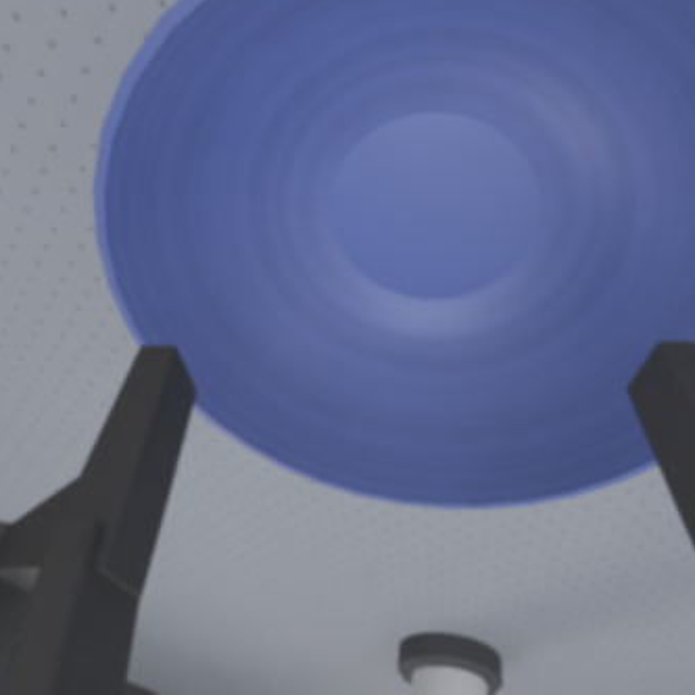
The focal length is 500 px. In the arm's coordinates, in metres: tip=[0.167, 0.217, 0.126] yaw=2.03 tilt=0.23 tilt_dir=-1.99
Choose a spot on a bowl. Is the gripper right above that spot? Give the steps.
Bowl: at (464, 190)
Going straight down, the gripper lands at: (430, 187)
Gap right in the picture ≈ 0.013 m
Gap up in the picture ≈ -0.001 m
Picture right, in the arm's axes = (cos(yaw), sin(yaw)) = (cos(2.03), sin(2.03)) = (-0.443, 0.896)
Picture up, in the arm's axes = (-sin(yaw), cos(yaw)) = (-0.896, -0.443)
Move = gap right · picture right + gap up · picture up = 0.013 · (-0.443, 0.896) + (-0.001) · (-0.896, -0.443) = (-0.005, 0.012) m
New position = tip + move = (0.167, 0.217) + (-0.005, 0.012) = (0.162, 0.229) m
Distance to move = √((-0.005)² + 0.012²) = 0.013 m
Lined up (within 0.02 m)? 0.013 < 0.02, so yes
